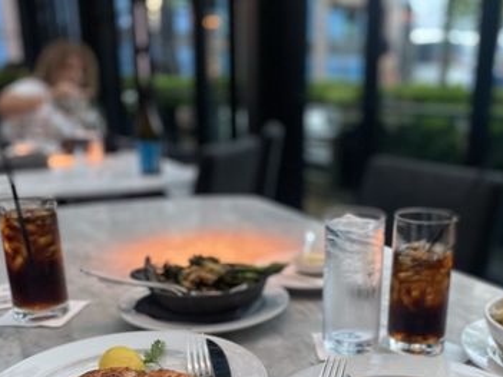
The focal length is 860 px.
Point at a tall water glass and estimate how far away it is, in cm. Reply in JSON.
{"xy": [353, 278], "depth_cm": 96.7}
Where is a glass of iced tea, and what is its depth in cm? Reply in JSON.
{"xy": [420, 280], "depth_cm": 95.8}
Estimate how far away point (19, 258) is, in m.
1.033
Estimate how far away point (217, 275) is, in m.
1.065
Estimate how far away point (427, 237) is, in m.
0.968
